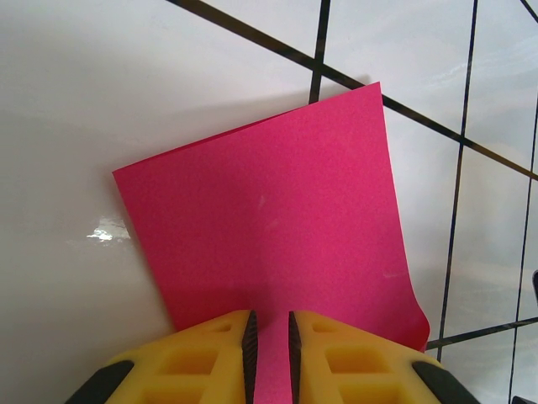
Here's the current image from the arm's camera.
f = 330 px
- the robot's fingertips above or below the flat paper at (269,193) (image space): below
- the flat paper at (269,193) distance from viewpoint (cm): 9.3
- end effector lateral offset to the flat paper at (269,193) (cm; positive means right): -0.1
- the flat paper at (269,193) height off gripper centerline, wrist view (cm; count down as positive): -3.3
